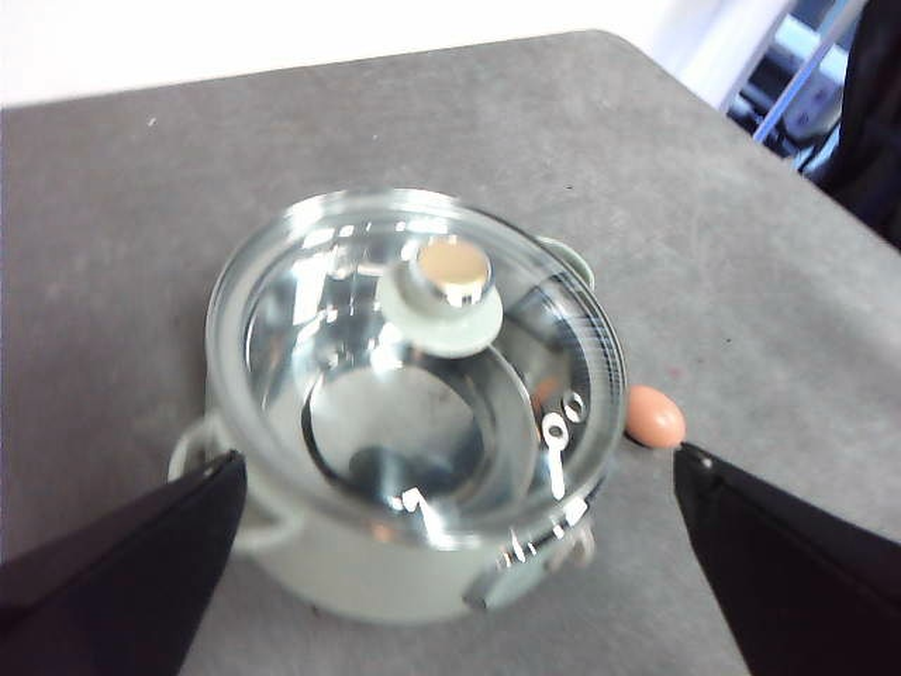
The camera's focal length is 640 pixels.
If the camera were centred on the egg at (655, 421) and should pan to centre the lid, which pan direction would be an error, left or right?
right
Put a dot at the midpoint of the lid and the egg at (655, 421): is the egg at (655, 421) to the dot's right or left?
right
